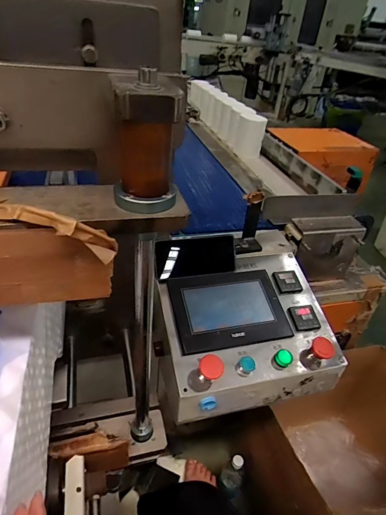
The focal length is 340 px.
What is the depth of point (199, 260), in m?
0.652
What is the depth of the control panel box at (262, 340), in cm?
68.1
